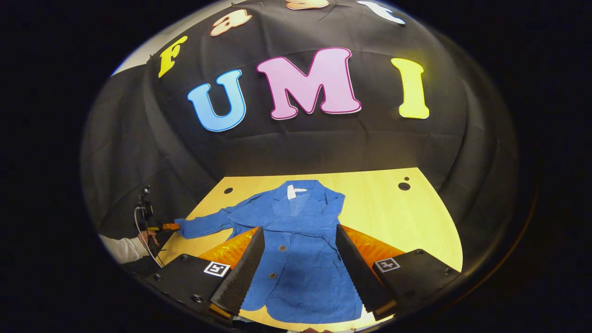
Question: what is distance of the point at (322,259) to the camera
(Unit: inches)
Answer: 12.8

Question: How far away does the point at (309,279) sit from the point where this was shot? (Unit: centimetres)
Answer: 27.3

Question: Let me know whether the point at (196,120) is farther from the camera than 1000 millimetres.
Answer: no

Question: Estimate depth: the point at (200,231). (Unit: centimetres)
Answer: 47.7

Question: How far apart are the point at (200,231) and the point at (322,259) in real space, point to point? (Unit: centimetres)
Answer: 50.0

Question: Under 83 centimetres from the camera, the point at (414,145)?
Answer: yes

